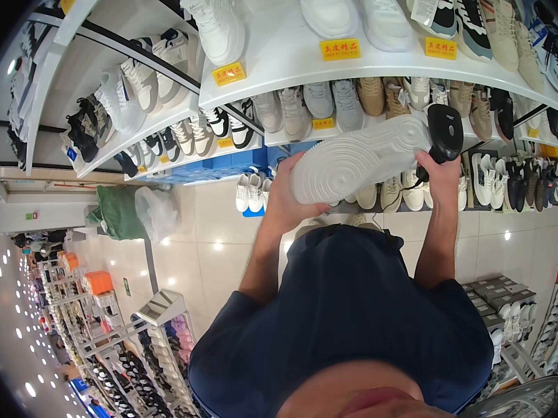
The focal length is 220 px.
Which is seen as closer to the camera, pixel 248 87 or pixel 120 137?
pixel 248 87

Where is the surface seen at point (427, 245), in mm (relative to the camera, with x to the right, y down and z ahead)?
(298, 73, 352)

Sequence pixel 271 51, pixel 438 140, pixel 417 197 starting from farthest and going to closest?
pixel 417 197 > pixel 271 51 > pixel 438 140

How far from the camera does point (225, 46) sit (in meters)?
0.332

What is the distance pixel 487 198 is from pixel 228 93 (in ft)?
3.990

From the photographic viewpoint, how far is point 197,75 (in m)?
0.463

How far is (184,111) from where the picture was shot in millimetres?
471

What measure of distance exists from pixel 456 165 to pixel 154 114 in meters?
0.735

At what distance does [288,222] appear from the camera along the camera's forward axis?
1.183 feet

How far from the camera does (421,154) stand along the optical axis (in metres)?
0.274

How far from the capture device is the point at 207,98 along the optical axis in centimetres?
44.9

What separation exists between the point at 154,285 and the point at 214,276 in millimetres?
1081

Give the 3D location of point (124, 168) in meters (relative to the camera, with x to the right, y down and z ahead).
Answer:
(-1.024, -0.274, 1.130)

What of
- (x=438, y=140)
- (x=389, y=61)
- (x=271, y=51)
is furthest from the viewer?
(x=271, y=51)

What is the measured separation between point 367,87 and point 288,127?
1.023 feet

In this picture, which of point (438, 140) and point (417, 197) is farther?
point (417, 197)

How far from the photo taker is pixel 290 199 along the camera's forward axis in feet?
1.173

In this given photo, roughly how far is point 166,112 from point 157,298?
2443 mm

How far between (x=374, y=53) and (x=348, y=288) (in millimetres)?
429

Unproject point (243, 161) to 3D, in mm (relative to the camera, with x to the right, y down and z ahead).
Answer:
(-216, -285, 1272)

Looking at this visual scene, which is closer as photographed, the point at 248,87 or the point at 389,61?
the point at 389,61

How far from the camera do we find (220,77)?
0.402 meters

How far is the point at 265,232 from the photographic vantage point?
1.241 ft
